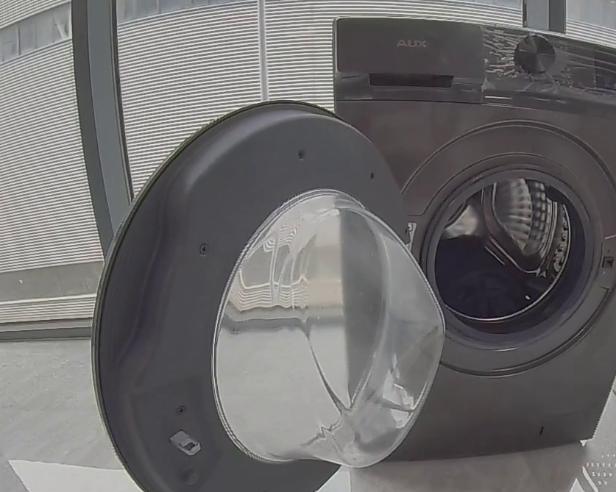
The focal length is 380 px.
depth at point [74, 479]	28.7 inches
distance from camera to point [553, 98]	19.4 inches
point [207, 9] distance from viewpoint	47.0 inches
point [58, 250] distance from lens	57.2 inches
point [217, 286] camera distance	11.1 inches
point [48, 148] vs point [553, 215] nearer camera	point [553, 215]
